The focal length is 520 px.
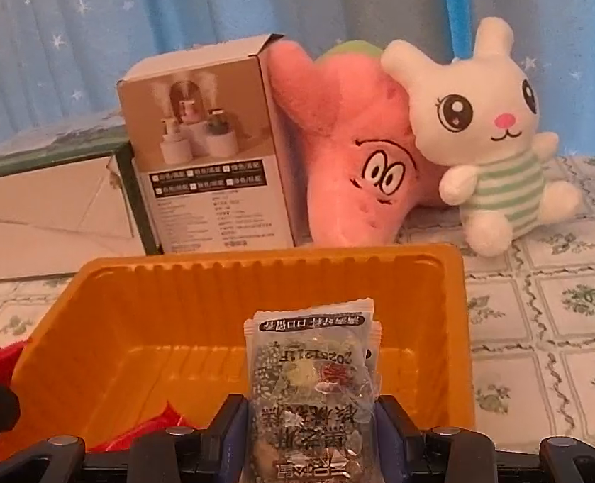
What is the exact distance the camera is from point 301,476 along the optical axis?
124 mm

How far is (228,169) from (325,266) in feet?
0.575

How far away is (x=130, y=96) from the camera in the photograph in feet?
1.471

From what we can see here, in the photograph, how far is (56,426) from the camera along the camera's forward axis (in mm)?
308

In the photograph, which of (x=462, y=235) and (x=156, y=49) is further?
(x=156, y=49)

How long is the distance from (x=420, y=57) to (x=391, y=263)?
0.195m

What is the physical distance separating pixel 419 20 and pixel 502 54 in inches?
6.93

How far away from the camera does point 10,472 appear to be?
7.4 cm

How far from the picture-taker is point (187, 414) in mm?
329

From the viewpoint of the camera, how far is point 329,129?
18.04 inches

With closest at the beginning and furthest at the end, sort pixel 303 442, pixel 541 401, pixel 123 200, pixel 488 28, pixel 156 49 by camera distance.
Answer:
pixel 303 442
pixel 541 401
pixel 488 28
pixel 123 200
pixel 156 49

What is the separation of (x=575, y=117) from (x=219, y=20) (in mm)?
500

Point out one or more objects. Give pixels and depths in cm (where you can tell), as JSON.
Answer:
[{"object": "white rabbit plush", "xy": [496, 138], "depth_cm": 39.6}, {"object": "pink plush", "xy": [362, 159], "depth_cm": 45.3}, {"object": "clear snack bag", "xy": [312, 407]}]

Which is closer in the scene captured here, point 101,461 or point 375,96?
point 101,461

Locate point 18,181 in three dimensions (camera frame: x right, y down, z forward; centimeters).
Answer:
(-28.2, -6.5, 48.3)

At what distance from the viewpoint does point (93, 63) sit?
0.816 meters

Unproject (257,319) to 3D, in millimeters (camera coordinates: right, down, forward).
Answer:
(-12, 24, 160)

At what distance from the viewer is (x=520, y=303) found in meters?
0.367
